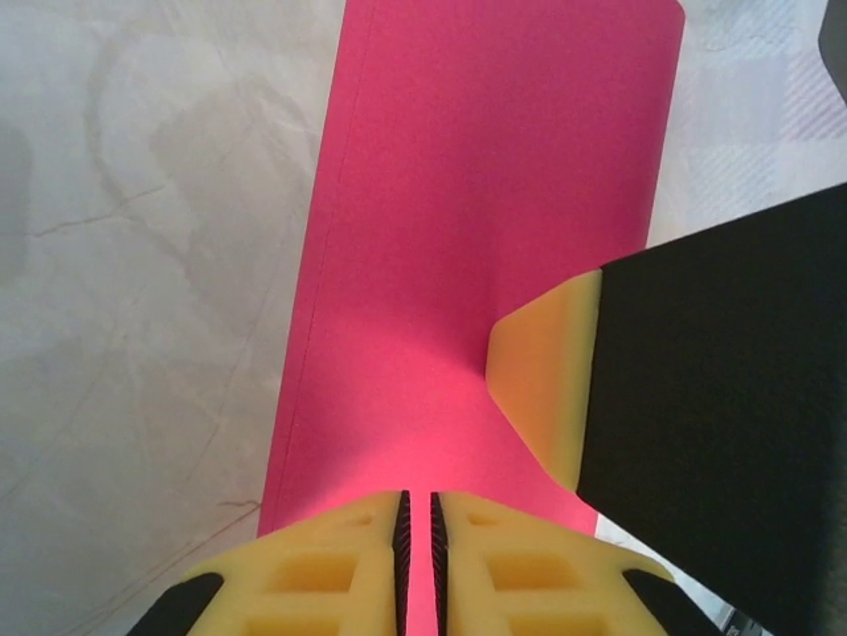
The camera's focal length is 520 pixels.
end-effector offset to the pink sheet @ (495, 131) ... 0.7 in to the right; 2.3 in up; 2.3 in forward
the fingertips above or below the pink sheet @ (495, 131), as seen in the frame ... below
